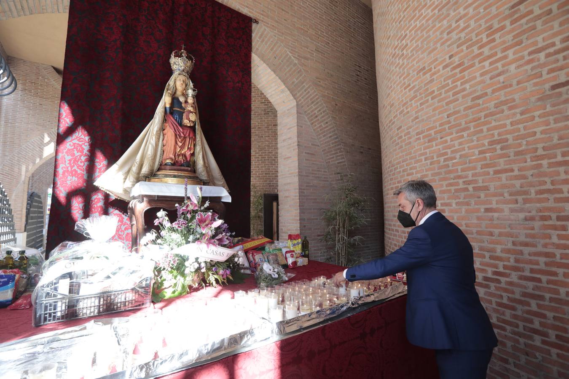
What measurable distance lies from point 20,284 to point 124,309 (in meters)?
1.02

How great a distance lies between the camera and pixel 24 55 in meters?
7.30

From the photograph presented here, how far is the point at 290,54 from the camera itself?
571cm

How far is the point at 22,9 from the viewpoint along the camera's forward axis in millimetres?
3809

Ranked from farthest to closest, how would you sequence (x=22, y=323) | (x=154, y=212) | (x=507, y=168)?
(x=154, y=212)
(x=507, y=168)
(x=22, y=323)

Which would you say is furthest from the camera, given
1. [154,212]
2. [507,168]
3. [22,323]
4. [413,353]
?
[154,212]

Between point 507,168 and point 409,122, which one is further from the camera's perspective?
point 409,122

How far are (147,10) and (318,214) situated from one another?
4.63 meters

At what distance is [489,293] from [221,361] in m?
2.85

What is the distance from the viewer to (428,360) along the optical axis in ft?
6.79

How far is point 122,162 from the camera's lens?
10.6ft

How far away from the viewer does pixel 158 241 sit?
7.39ft

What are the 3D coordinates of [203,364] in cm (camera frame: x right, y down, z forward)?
(-32, 70, 111)

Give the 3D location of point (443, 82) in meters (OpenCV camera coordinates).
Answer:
(1.89, -1.27, 3.31)

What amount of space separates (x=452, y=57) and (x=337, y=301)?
10.2ft

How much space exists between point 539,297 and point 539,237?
0.51 m

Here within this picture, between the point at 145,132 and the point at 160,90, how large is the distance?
113 cm

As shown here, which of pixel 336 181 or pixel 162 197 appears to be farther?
pixel 336 181

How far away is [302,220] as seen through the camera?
5.68 meters

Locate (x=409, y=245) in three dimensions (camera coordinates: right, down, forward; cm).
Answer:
(74, 33, 164)

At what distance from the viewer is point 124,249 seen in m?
2.14

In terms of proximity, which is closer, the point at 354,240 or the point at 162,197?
the point at 162,197

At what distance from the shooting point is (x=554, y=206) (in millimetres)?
2312
